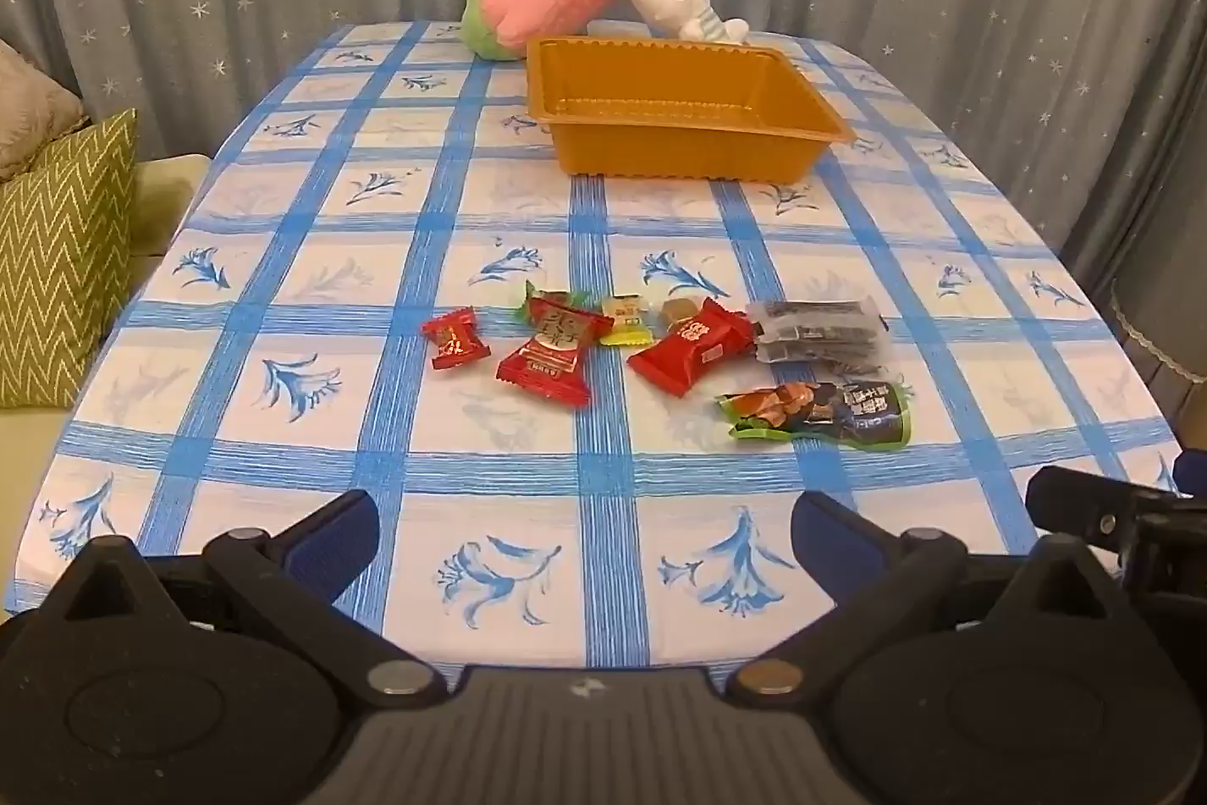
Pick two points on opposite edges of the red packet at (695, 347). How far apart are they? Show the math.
Physical span ≈ 6.4 cm
Opposite edges: (651, 382), (739, 315)
Apparent span = sqrt((739 - 651)^2 + (382 - 315)^2) = 111 px
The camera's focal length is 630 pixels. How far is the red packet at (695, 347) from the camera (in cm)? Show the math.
Distance = focal length * physical span / apparent span = 630 * 6.4 / 111 = 36.3 cm
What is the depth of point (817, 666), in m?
0.061
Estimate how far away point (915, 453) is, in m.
0.326
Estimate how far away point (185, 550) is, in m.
0.257
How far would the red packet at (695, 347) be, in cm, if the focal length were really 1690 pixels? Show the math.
Distance = focal length * physical span / apparent span = 1690 * 6.4 / 111 = 97.4 cm
